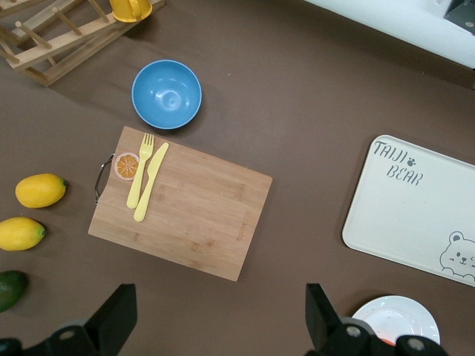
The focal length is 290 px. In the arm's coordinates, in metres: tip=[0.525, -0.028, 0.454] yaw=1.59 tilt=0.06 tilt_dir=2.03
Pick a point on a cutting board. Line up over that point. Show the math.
Cutting board: at (198, 225)
Going straight down, the gripper lands at: (224, 197)
Error right in the image ≈ -0.055 m
Error up in the image ≈ -0.058 m
Image right, in the arm's axes = (cos(yaw), sin(yaw)) = (cos(1.59), sin(1.59)) = (-0.019, 1.000)
Image up, in the arm's axes = (-sin(yaw), cos(yaw)) = (-1.000, -0.019)
Move = error right × image right + error up × image up = -0.055 × (-0.019, 1.000) + (-0.058) × (-1.000, -0.019) = (0.059, -0.054) m
New position = tip + move = (0.525, -0.028) + (0.059, -0.054) = (0.584, -0.082) m
Distance to move = √(0.059² + (-0.054)²) = 0.080 m
Lined up to begin with (within 0.02 m)? 0.080 ≥ 0.02, so no
